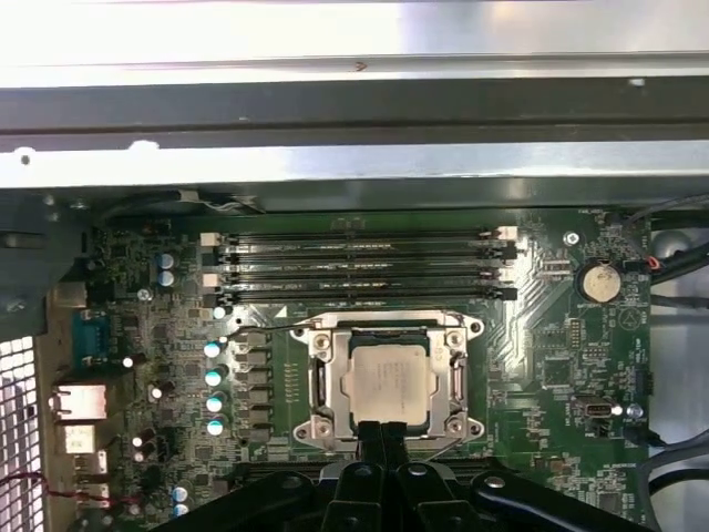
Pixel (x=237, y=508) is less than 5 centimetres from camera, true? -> Nope
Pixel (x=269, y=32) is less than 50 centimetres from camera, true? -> Yep
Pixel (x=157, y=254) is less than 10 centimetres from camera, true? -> Nope
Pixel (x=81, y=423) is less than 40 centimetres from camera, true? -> Yep
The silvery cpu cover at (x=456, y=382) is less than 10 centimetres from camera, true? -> Nope
